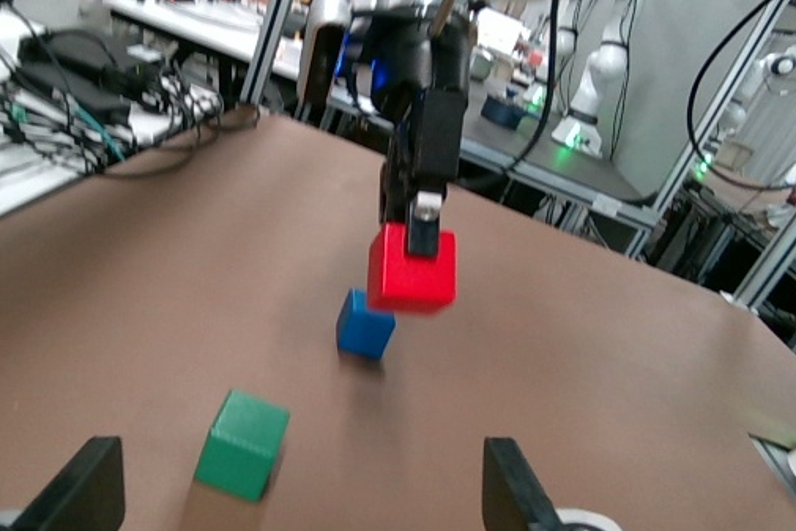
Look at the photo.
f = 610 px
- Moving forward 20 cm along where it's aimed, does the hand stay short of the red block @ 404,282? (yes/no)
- Yes.
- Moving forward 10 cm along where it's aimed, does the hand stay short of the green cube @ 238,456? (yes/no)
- Yes.
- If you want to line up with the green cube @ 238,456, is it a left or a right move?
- Left.
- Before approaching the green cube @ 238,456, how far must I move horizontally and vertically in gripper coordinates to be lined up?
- Left: 6.1 cm, down: 12.0 cm.
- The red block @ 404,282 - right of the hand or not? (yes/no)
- Yes.
